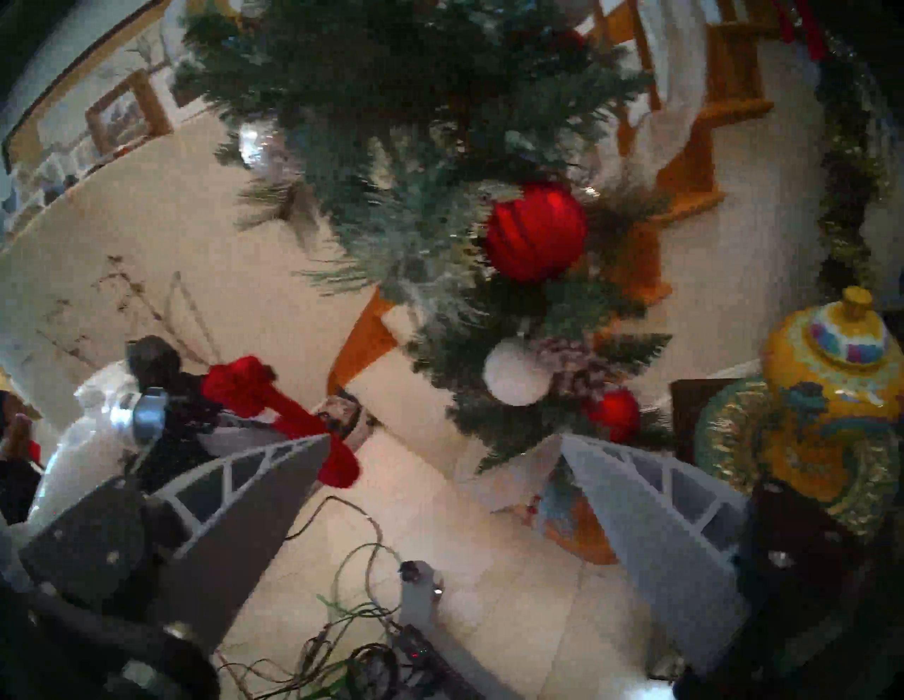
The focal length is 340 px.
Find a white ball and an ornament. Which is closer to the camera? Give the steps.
White ball: at (516, 378), depth ≈ 31.9 cm
Ornament: at (535, 231), depth ≈ 22.9 cm
Comparison: 22.9 < 31.9
Answer: ornament
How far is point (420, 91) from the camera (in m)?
0.22
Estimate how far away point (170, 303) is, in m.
1.24
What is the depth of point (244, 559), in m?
0.07
